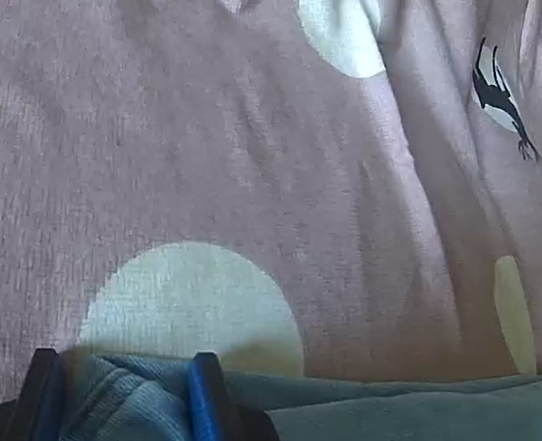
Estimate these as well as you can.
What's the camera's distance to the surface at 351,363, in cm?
16.3 cm
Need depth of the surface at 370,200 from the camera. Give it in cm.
20.6 cm
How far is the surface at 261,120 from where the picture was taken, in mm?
194 mm
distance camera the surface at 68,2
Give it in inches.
6.9 in
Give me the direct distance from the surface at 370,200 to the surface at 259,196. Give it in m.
0.056 m
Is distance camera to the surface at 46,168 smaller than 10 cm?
no
